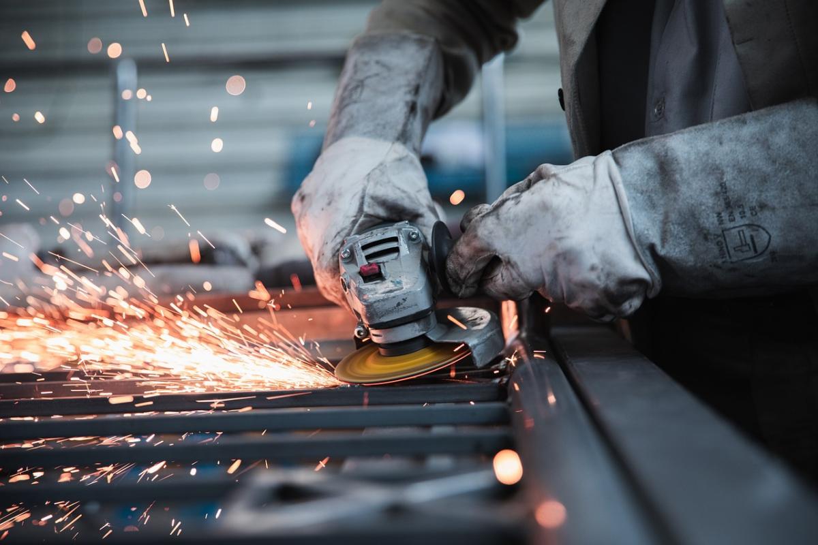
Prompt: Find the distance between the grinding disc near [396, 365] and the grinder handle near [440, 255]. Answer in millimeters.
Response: 106 mm

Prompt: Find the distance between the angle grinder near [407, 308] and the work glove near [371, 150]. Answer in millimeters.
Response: 235 mm

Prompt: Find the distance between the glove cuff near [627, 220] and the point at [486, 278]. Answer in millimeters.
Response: 149 mm

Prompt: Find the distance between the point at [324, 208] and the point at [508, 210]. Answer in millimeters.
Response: 224 mm

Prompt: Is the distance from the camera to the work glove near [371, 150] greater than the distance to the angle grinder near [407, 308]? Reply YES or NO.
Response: YES

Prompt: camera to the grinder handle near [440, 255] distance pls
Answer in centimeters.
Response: 82.4 cm

